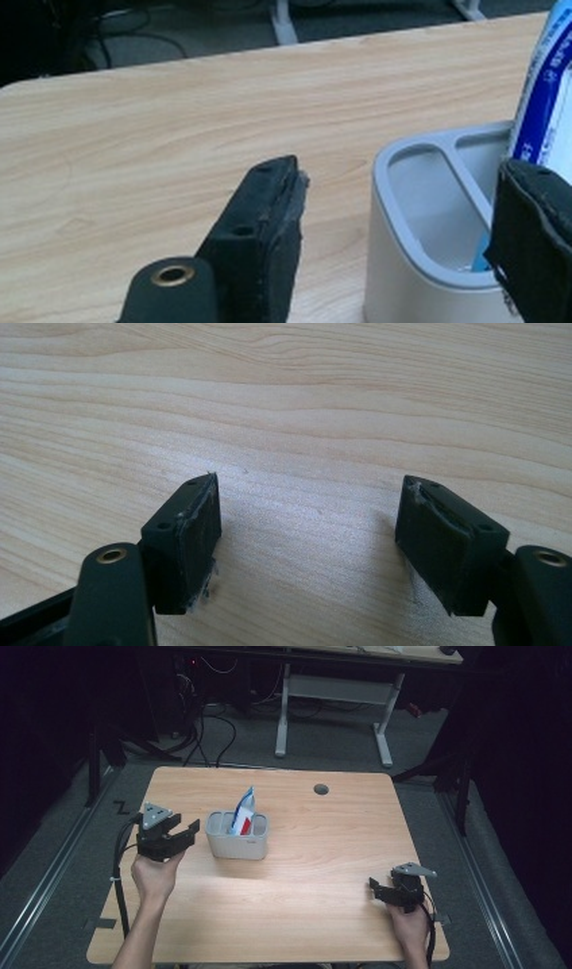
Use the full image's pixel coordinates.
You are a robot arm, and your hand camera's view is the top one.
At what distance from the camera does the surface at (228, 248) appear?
The camera is 7.3 centimetres from the surface at (228, 248).

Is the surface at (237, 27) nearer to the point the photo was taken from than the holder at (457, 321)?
No.

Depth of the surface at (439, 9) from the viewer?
Roughly 182.5 centimetres.

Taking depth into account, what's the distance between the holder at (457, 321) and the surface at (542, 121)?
It comes to 8.9 centimetres.

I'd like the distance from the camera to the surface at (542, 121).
The surface at (542, 121) sits about 18.4 centimetres away.

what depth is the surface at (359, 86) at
About 42.1 centimetres from the camera.

